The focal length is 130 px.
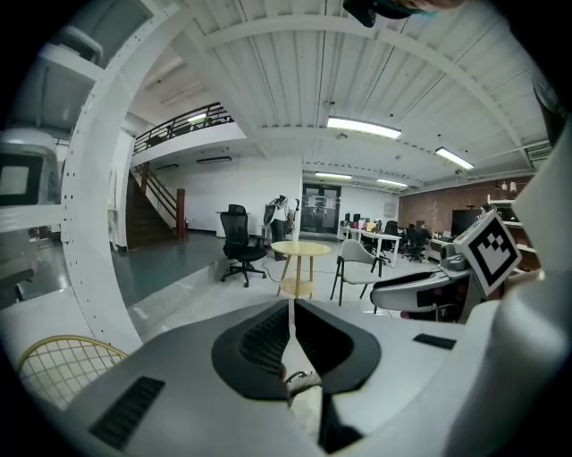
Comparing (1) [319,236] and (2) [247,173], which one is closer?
(2) [247,173]

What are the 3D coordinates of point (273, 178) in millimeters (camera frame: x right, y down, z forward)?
(-453, -1683, 3922)

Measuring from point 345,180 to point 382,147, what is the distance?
2121mm

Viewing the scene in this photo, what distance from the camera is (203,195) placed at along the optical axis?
4.242 meters

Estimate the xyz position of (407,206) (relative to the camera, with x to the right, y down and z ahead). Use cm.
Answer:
(503.4, -115.1, 466.5)

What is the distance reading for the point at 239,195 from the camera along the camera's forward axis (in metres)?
4.091

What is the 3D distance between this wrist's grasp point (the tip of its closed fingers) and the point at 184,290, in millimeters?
1715

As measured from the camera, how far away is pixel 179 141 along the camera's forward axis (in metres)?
2.755

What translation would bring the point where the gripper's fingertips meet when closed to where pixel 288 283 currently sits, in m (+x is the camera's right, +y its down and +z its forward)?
(-0.016, 0.508, 1.361)

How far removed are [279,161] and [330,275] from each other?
347.8 centimetres

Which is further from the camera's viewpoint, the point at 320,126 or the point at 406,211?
the point at 406,211

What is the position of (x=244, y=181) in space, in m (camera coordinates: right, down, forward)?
(-1.403, -1.642, 4.017)

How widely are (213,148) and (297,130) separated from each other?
8.819 feet

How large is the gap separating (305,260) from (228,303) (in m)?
2.033

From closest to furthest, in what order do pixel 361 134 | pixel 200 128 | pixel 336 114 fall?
pixel 336 114 → pixel 361 134 → pixel 200 128

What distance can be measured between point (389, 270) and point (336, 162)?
3645 millimetres

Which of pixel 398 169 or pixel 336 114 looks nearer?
pixel 336 114

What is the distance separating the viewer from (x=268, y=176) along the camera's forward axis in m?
3.928

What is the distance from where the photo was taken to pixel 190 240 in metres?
3.013

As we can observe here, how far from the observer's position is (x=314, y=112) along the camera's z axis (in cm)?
192.2

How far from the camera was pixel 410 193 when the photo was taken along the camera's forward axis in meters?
4.433

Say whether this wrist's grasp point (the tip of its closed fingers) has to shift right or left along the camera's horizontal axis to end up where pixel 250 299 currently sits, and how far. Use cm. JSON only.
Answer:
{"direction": "left", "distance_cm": 47.1}

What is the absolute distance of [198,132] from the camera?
2.650 metres

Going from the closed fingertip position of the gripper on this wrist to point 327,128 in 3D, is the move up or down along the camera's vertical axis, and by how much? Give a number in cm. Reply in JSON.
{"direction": "up", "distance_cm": 220.1}

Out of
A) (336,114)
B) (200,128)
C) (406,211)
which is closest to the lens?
(336,114)

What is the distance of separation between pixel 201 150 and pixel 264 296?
14.949 feet

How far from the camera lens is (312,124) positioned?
90.64 inches
